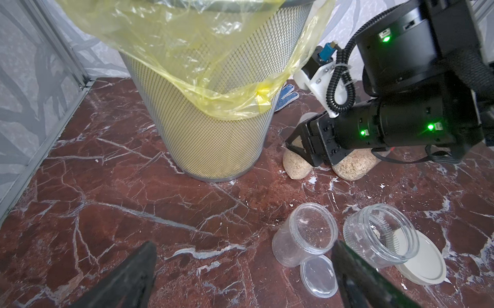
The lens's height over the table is 12.5 inches.
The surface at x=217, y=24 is 10.7 inches above the table.
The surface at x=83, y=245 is 0.0 inches above the table.
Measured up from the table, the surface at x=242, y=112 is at 7.5 inches.
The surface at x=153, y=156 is 0.0 inches above the table.
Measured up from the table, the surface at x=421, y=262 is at 0.6 inches.
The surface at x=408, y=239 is 2.3 inches above the table.
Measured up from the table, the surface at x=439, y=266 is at 0.7 inches.
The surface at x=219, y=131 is 5.7 inches above the table.
